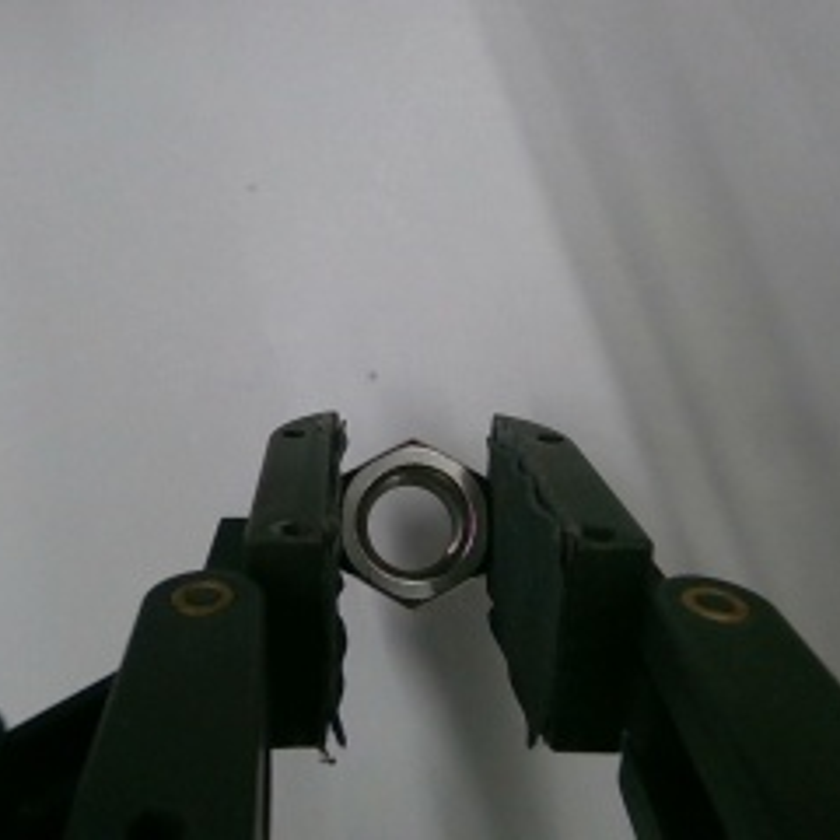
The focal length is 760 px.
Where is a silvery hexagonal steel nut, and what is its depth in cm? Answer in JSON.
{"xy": [414, 463], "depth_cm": 9.6}
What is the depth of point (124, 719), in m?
0.06
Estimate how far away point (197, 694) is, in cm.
5.7
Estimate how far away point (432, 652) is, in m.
0.12
